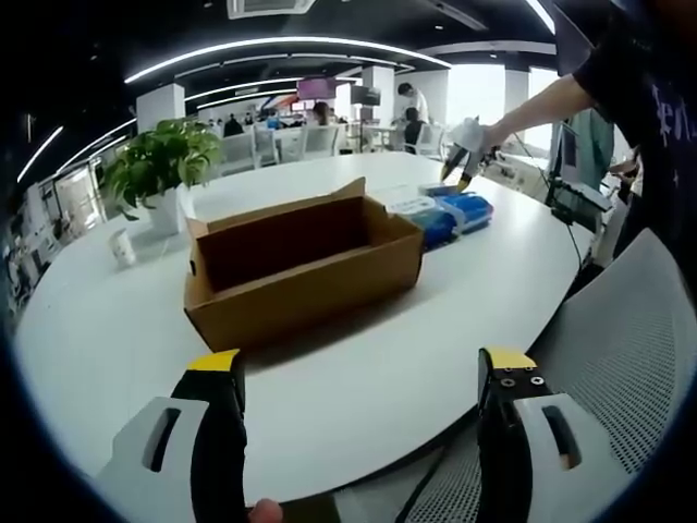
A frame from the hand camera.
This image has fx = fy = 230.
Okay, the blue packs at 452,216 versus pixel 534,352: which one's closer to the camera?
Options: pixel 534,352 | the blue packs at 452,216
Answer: pixel 534,352
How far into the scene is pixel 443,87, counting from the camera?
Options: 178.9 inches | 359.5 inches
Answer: 178.9 inches
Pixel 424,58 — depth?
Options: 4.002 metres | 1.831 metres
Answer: 4.002 metres
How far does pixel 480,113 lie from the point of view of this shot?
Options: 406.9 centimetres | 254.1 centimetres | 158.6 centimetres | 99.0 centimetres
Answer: 406.9 centimetres
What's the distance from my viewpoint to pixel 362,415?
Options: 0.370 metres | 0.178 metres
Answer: 0.178 metres
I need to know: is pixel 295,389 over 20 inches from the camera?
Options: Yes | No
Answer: No
